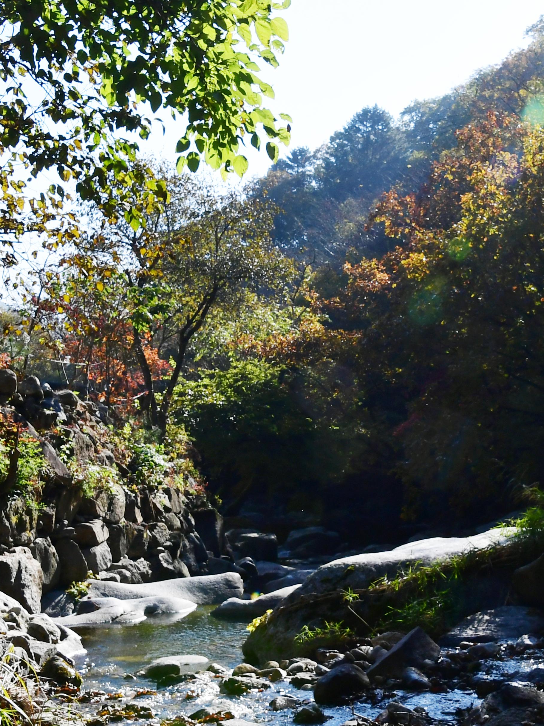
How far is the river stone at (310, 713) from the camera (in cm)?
590.6
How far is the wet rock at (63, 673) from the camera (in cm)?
683.6
